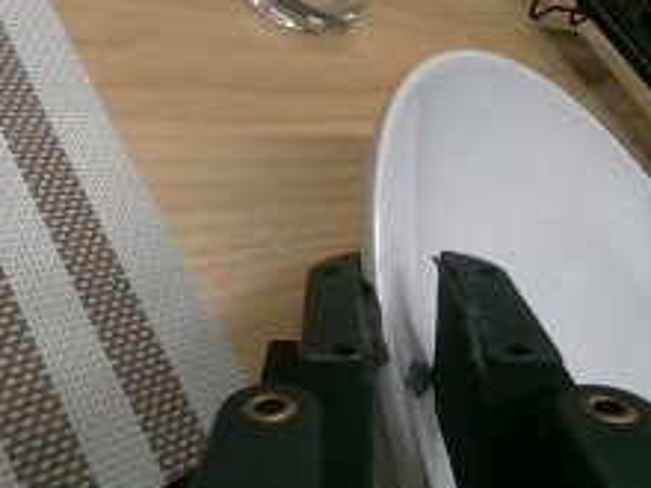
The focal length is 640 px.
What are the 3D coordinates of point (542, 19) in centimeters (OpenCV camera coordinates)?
(14.0, -14.4, 41.6)

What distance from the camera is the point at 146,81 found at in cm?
17.4

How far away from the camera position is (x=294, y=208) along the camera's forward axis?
0.583ft

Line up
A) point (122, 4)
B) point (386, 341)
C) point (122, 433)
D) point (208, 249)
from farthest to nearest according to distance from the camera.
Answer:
1. point (122, 4)
2. point (208, 249)
3. point (122, 433)
4. point (386, 341)

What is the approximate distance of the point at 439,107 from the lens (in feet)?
0.58

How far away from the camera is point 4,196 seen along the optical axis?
0.13 meters

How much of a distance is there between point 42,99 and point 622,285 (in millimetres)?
186

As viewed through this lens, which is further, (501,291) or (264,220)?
(264,220)

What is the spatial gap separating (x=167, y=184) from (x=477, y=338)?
0.10 meters

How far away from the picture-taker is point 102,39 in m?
0.17

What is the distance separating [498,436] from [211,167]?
0.379 ft

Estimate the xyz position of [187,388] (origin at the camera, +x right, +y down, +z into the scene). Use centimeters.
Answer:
(-2.8, 2.9, 12.8)

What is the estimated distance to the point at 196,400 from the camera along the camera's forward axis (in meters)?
0.13

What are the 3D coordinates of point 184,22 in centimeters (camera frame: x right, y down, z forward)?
(-4.3, -6.8, 20.0)

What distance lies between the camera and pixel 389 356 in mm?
94

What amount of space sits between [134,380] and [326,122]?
11.6 cm

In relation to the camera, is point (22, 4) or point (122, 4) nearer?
point (22, 4)

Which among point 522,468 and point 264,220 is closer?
point 522,468

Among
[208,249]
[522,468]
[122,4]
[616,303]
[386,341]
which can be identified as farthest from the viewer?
[616,303]

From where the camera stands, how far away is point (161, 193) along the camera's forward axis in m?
0.15

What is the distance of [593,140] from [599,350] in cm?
7.0

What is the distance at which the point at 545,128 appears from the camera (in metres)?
0.21

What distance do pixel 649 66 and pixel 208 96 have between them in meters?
0.29
